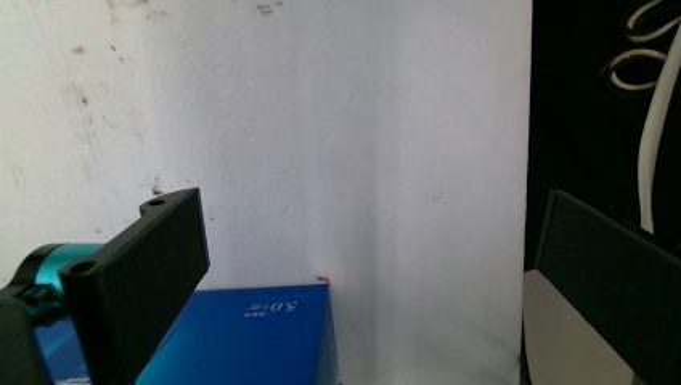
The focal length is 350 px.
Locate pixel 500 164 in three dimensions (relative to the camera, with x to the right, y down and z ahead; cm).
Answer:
(10.7, -1.9, 23.3)

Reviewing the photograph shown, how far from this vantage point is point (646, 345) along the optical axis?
0.068 m

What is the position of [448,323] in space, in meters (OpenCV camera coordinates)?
(0.082, 0.100, 0.265)

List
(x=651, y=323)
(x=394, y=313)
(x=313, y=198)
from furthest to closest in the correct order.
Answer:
(x=394, y=313) > (x=313, y=198) > (x=651, y=323)

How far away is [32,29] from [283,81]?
162 millimetres

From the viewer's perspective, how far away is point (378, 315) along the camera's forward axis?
10.43 inches

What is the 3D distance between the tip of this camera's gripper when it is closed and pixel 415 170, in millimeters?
131

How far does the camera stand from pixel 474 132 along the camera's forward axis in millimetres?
228

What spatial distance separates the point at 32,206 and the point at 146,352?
25.8 centimetres

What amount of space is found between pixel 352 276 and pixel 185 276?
0.181 metres

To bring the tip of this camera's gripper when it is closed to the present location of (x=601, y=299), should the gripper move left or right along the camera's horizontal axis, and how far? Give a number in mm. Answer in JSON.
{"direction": "right", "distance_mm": 49}

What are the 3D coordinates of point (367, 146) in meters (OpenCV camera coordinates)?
(0.017, -0.031, 0.233)

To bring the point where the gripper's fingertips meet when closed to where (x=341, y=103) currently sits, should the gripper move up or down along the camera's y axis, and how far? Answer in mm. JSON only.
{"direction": "up", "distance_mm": 65}

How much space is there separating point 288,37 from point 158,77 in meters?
0.089

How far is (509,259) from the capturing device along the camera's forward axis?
25.0cm

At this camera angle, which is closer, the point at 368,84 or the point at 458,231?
the point at 368,84

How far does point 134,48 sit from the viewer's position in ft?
0.727

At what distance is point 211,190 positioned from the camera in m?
0.244

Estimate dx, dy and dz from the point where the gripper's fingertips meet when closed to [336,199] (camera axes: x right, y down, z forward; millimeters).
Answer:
(-13, -3, 129)

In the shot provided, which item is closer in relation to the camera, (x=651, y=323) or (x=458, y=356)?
(x=651, y=323)

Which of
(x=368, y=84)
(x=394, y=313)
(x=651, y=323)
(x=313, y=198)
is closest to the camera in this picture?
(x=651, y=323)

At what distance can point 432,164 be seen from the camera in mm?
234

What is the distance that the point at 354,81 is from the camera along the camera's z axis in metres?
0.222

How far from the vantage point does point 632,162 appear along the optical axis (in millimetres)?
318

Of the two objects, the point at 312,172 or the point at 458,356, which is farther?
the point at 458,356

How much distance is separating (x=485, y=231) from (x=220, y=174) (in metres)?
0.189

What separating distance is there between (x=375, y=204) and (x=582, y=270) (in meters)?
0.164
